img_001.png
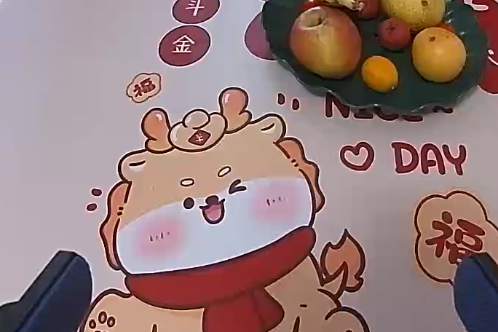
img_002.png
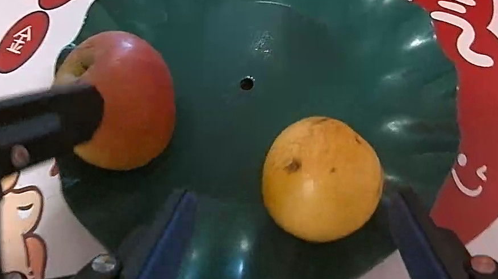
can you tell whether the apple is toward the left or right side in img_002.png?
Left.
